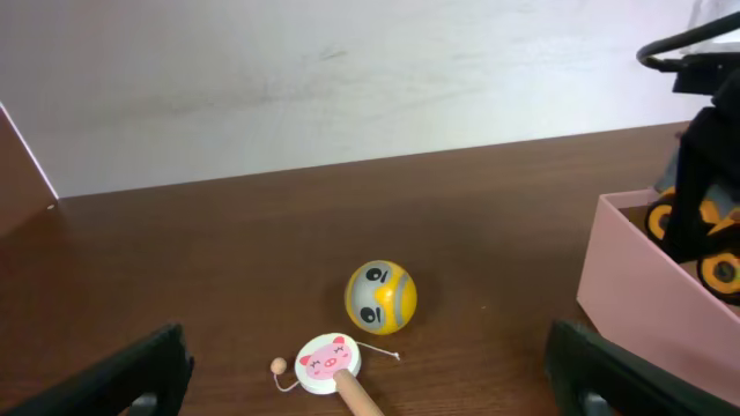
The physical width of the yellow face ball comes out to 56 millimeters.
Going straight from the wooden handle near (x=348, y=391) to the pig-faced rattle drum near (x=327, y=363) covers 30 millimeters.
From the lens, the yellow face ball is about 282 millimeters away.
